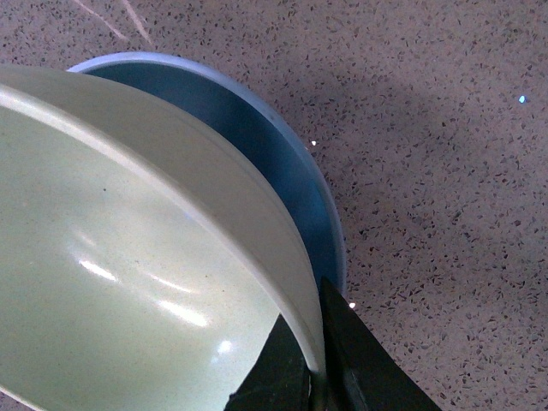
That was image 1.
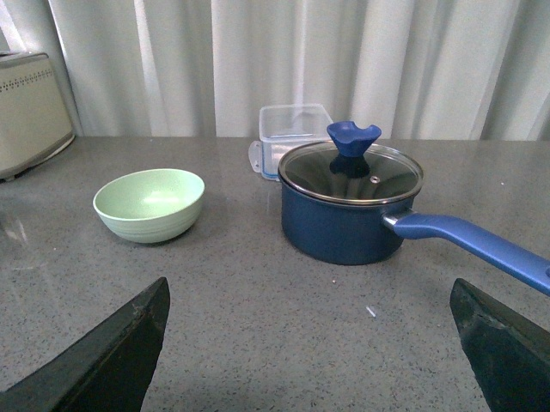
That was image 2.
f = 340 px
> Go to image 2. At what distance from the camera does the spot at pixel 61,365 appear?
6.5 centimeters
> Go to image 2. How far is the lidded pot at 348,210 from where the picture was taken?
34.9 centimeters
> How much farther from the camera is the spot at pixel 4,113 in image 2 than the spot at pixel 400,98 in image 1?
38.9 centimeters
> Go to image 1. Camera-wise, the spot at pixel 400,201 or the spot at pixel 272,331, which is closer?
the spot at pixel 272,331
